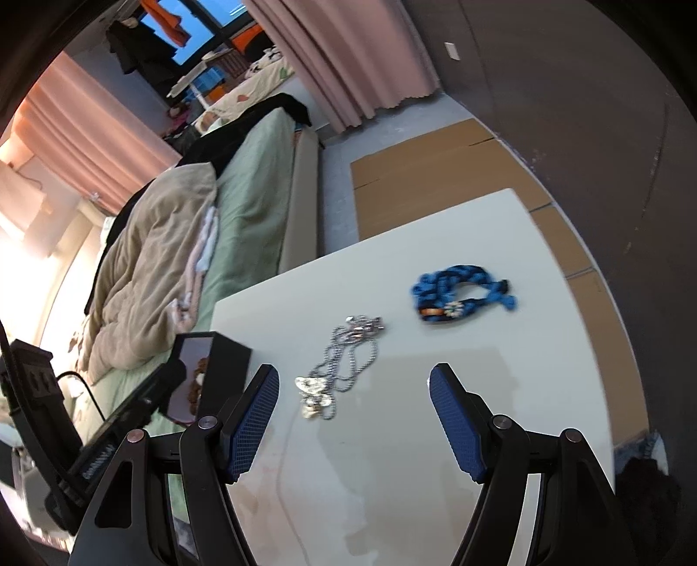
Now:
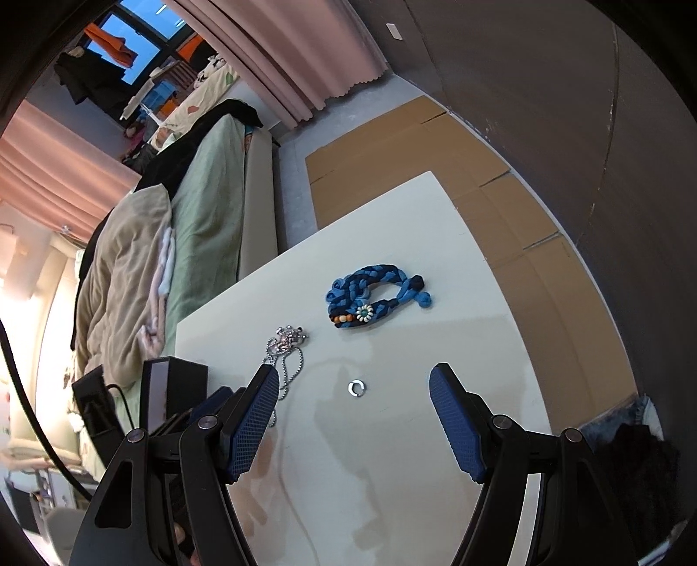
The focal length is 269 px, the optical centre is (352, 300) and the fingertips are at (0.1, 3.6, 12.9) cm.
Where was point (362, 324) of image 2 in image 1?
[448, 319]
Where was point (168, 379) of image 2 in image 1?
[209, 356]
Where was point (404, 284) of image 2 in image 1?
[491, 287]
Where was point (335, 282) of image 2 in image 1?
[422, 276]
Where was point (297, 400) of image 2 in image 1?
[364, 392]
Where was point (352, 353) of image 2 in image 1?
[431, 348]
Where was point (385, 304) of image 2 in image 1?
[474, 303]
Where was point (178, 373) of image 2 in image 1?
[220, 352]
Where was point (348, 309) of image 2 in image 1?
[436, 304]
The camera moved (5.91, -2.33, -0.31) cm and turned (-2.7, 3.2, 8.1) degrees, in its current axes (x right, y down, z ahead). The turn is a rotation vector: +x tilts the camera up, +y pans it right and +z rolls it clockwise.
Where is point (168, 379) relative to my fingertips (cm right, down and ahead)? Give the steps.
Same point in image 1: (209, 356)
Lens distortion: too large to triangulate
Depth ≈ 25.3 cm
Right of the camera ≈ -21.7 cm
Down from the camera ≈ 9.4 cm
From the fingertips = (right, down, depth) − fingertips = (-21.7, 9.4, 25.3) − (0.1, 3.6, 12.9) = (-21.8, 5.8, 12.4) cm
Between the fingers? no
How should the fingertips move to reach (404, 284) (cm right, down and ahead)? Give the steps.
Same point in image 1: (491, 287)
Lens distortion: too large to triangulate
Depth ≈ 20.4 cm
Right of the camera = (x − centre x) × depth / focal length = (404 − 352) × 20.4 / 269 = 3.9 cm
Down from the camera = (y − centre y) × depth / focal length = (284 − 300) × 20.4 / 269 = -1.2 cm
From the fingertips = (right, down, depth) − fingertips = (3.9, -1.2, 20.4) − (0.1, 3.6, 12.9) = (3.8, -4.8, 7.5) cm
Between the fingers? no
